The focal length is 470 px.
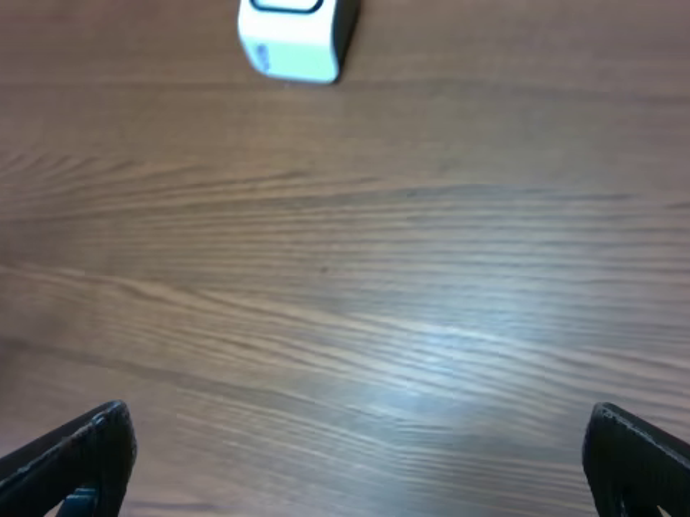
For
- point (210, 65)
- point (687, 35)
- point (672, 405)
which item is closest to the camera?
point (672, 405)

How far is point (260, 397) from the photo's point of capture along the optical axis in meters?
0.38

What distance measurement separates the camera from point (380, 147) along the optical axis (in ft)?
1.35

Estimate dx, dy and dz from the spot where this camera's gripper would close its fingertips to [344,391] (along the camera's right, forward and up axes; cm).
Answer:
(-0.2, 26.8, -6.9)

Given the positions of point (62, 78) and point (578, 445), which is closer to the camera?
point (578, 445)

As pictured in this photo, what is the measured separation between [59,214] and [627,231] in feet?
1.71

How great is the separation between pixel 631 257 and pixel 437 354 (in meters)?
0.16

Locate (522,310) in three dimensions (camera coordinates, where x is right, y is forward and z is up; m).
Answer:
(0.133, 0.346, -0.039)

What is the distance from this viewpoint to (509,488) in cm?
31.7

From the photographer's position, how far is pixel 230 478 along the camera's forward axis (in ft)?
1.20

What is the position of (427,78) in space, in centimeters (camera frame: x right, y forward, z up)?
(7.5, 41.7, 16.3)

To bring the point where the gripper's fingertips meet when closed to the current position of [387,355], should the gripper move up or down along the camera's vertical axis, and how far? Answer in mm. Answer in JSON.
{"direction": "down", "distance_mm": 41}

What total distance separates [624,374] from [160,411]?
36.2 cm

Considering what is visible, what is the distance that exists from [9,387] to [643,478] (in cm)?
52.2

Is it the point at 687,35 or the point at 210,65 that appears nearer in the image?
the point at 687,35

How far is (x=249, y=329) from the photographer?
39.6cm

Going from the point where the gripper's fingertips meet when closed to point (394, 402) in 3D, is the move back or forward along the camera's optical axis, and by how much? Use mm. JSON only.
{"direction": "forward", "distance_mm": 257}

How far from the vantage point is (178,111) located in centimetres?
47.8

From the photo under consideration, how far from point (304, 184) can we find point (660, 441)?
371 millimetres

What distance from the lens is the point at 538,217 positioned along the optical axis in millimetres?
360

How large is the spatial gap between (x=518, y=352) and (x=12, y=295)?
0.48m

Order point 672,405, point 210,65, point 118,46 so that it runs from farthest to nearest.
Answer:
point 118,46, point 210,65, point 672,405

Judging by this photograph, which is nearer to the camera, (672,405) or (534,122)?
(672,405)

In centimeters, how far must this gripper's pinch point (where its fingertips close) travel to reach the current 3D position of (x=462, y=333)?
27.2

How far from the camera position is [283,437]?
36.5 centimetres

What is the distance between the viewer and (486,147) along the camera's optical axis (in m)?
0.39

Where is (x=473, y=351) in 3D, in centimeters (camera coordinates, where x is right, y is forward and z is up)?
(9.7, 34.7, -6.9)
